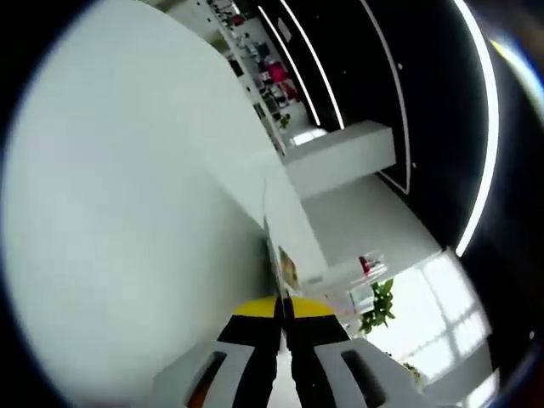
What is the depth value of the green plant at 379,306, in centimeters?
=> Maybe 78.5 cm.
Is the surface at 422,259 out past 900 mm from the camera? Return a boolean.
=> true
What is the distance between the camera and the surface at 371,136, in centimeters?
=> Depth: 244.3 cm.
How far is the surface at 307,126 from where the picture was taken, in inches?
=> I'd say 220.1 in.
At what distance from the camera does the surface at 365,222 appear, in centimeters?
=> 299.2 cm, roughly.
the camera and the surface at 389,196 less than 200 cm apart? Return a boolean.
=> false
